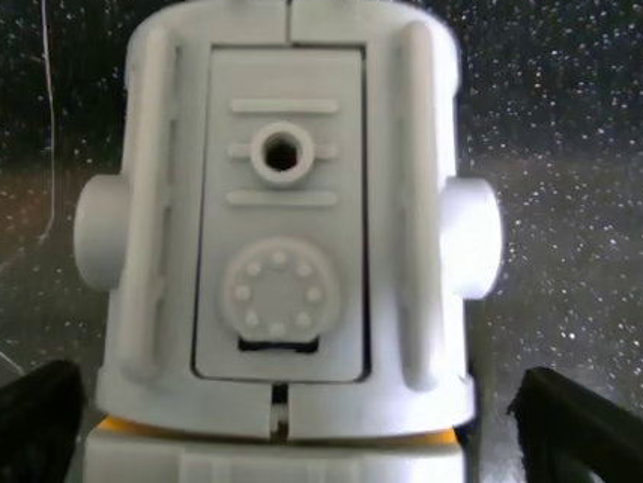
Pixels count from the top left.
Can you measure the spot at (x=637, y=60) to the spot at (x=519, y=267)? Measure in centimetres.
Around 6.6 cm.
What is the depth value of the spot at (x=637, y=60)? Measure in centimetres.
Around 13.8 cm.
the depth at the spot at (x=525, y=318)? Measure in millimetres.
Around 122 mm.
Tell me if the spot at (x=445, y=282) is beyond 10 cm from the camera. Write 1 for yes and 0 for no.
0
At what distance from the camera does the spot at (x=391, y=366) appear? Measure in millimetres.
Around 67 mm.
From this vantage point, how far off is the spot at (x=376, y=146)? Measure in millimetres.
Around 75 mm.
